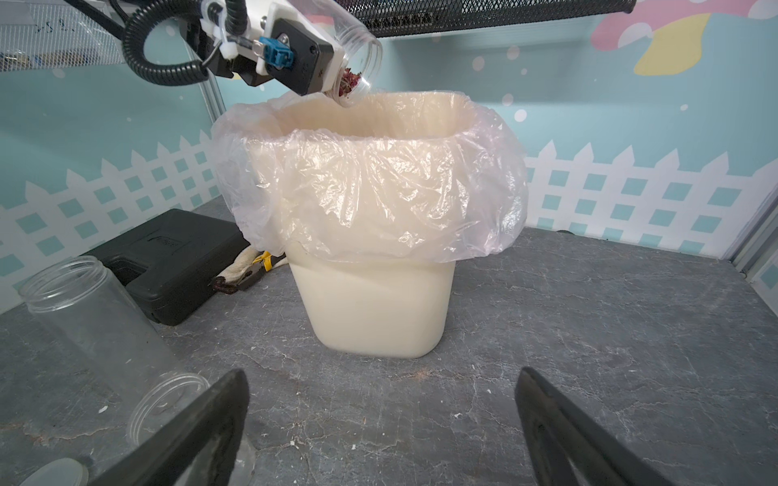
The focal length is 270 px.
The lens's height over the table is 32.0 centimetres.
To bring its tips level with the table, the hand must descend 22.6 centimetres.
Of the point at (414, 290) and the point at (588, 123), the point at (414, 290) is lower.
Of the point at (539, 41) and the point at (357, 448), the point at (357, 448) is lower.
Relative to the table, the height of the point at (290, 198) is 23.4 centimetres.
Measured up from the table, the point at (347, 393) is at 0.0 centimetres.
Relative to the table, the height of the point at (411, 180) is 24.7 centimetres.
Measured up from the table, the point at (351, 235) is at 21.9 centimetres.
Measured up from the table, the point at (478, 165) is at 25.3 centimetres.
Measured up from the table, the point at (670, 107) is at 21.5 centimetres.
